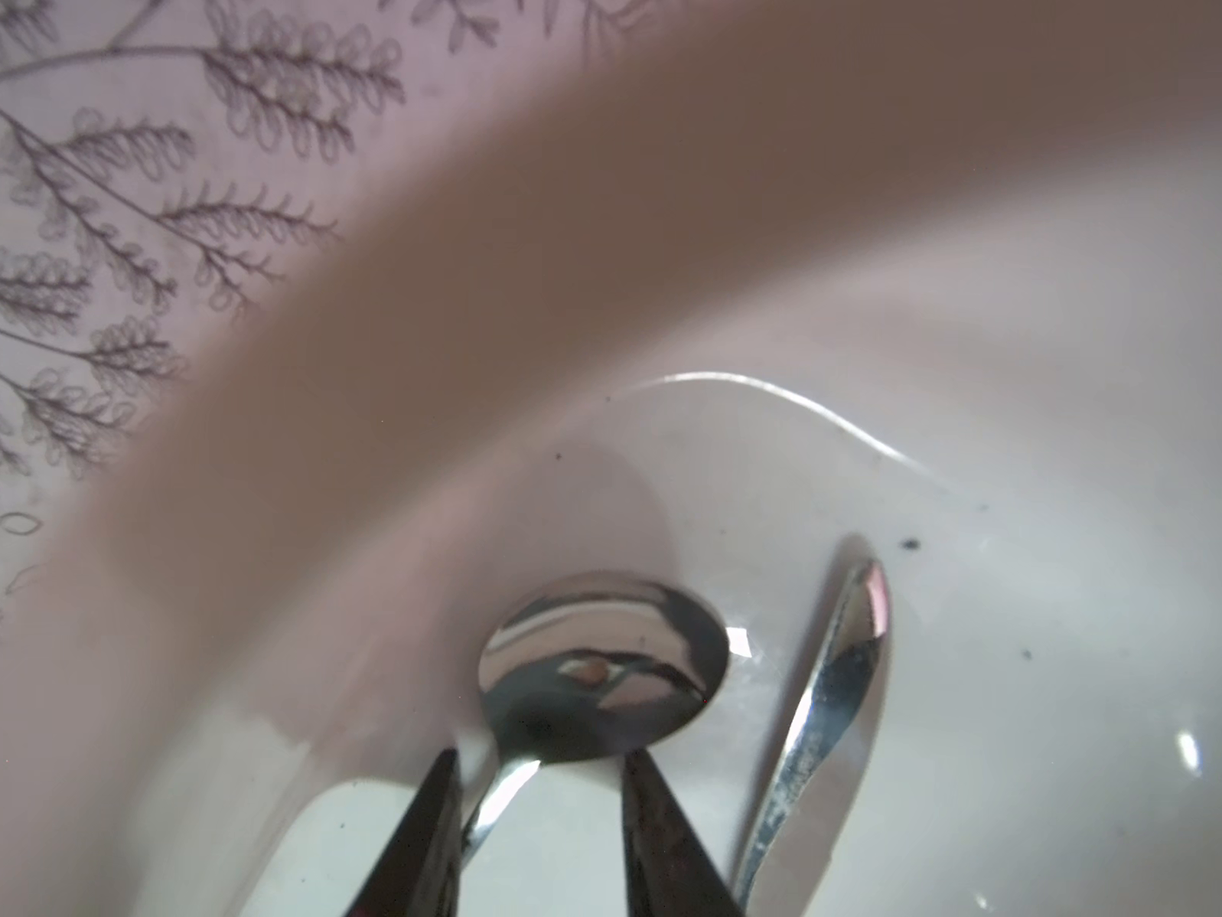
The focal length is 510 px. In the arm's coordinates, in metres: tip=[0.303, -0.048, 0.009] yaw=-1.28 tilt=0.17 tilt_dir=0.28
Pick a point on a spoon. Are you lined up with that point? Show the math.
Spoon: pixel (604, 663)
Where the gripper would land: (540, 776)
Error right in the picture ≈ 0.010 m
Error up in the picture ≈ 0.025 m
Picture right, in the arm's axes = (cos(yaw), sin(yaw)) = (cos(-1.28), sin(-1.28)) = (0.287, -0.958)
Picture up, in the arm's axes = (-sin(yaw), cos(yaw)) = (0.958, 0.287)
Move = error right × picture right + error up × picture up = 0.010 × (0.287, -0.958) + 0.025 × (0.958, 0.287) = (0.027, -0.002) m
New position = tip + move = (0.303, -0.048) + (0.027, -0.002) = (0.330, -0.050) m
Length of the move = √(0.027² + (-0.002)²) = 0.027 m
Lined up (within 0.02 m)? 0.027 ≥ 0.02, so no
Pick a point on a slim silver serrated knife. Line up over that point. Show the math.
Slim silver serrated knife: pixel (854, 641)
Where the gripper would land: (540, 776)
Error right in the picture ≈ 0.051 m
Error up in the picture ≈ 0.028 m
Picture right, in the arm's axes = (cos(yaw), sin(yaw)) = (cos(-1.28), sin(-1.28)) = (0.287, -0.958)
Picture up, in the arm's axes = (-sin(yaw), cos(yaw)) = (0.958, 0.287)
Move = error right × picture right + error up × picture up = 0.051 × (0.287, -0.958) + 0.028 × (0.958, 0.287) = (0.041, -0.041) m
New position = tip + move = (0.303, -0.048) + (0.041, -0.041) = (0.344, -0.089) m
Length of the move = √(0.041² + (-0.041)²) = 0.058 m
Lined up already (within 0.02 m)? 0.058 ≥ 0.02, so no
